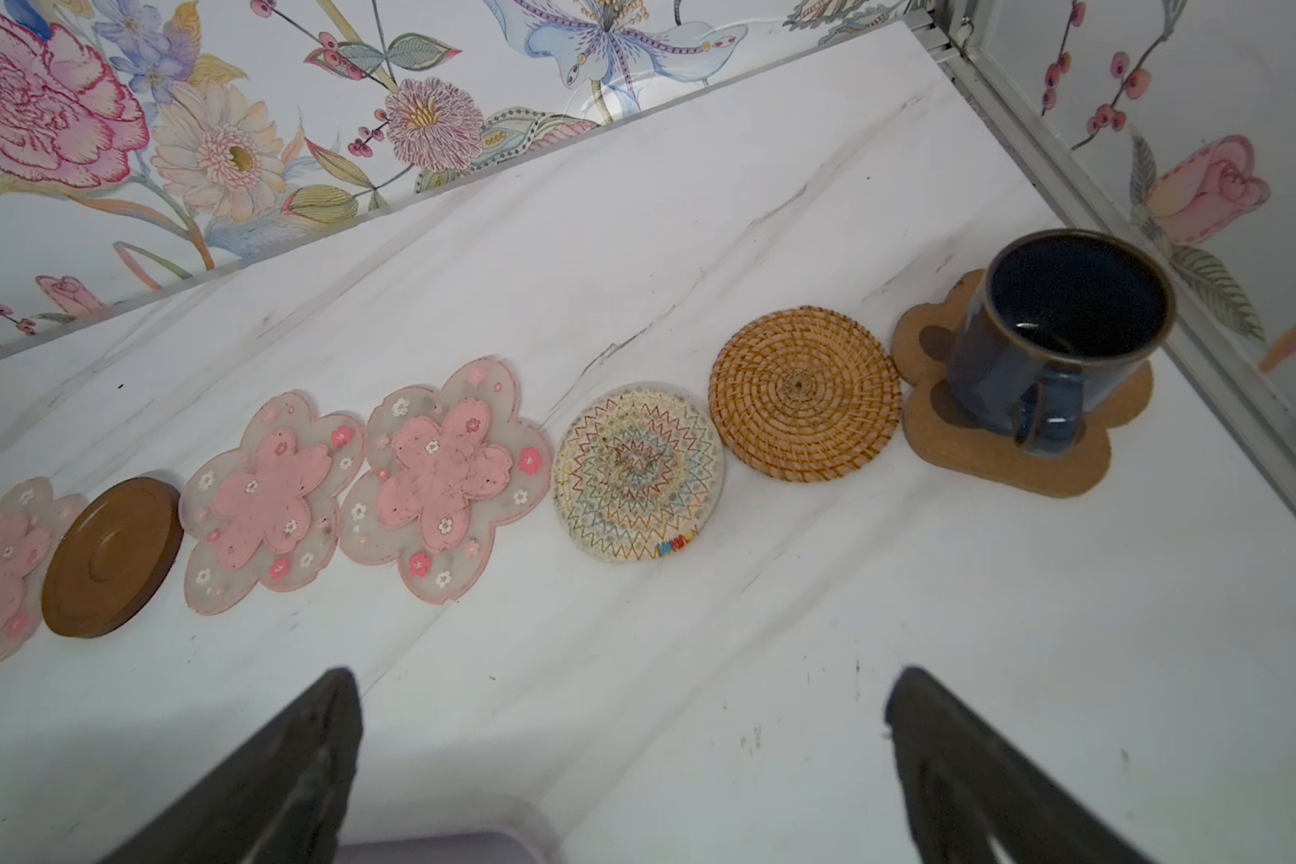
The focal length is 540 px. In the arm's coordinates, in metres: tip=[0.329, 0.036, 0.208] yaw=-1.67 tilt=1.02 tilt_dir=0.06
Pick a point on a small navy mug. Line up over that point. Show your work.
Small navy mug: pixel (1067, 329)
Going straight down, the gripper lands at: (721, 716)
Offset right in the picture ≈ 0.183 m
Offset up in the picture ≈ 0.145 m
Picture right, in the arm's axes = (cos(yaw), sin(yaw)) = (cos(-1.67), sin(-1.67)) = (-0.099, -0.995)
Picture up, in the arm's axes = (-sin(yaw), cos(yaw)) = (0.995, -0.099)
Move = offset right × picture right + offset up × picture up = 0.183 × (-0.099, -0.995) + 0.145 × (0.995, -0.099) = (0.126, -0.196) m
New position = tip + move = (0.329, 0.036) + (0.126, -0.196) = (0.455, -0.160) m
Distance to move = √(0.126² + (-0.196)²) = 0.233 m
Lined up to begin with (within 0.02 m)? 0.233 ≥ 0.02, so no
